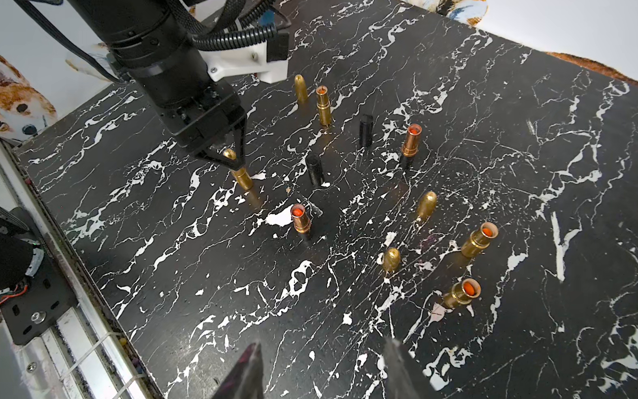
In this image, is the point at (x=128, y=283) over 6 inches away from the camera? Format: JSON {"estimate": true}
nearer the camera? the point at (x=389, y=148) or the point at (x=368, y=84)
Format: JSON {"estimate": "point at (x=389, y=148)"}
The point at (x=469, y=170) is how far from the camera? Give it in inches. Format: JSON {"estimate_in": 14.4}
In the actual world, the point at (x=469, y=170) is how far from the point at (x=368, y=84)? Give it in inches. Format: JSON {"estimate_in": 8.3}
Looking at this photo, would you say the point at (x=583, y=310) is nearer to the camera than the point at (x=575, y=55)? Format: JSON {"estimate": true}
